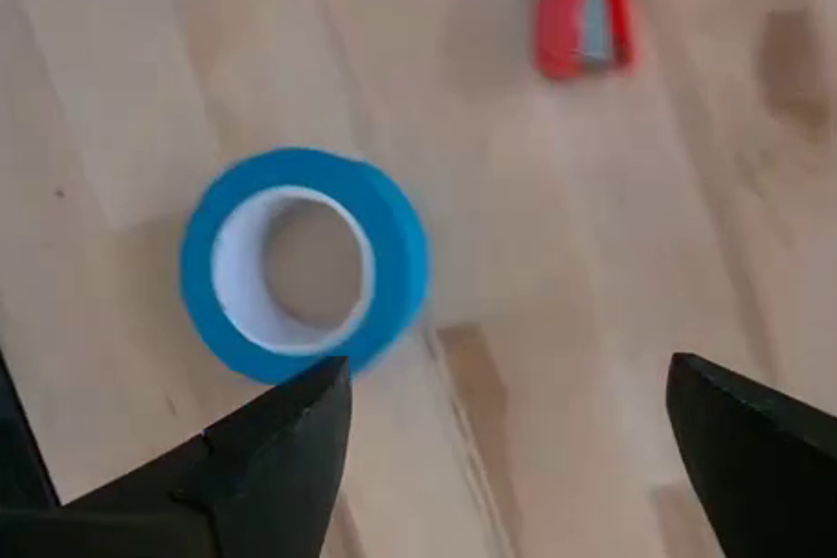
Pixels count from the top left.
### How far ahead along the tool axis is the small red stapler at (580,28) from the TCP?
6.1 cm

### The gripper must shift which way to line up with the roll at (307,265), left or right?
left

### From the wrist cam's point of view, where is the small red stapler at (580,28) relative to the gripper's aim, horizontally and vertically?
right: 1.9 cm; up: 6.2 cm

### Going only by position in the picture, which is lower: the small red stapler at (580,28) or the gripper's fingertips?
the gripper's fingertips

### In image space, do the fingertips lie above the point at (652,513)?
yes

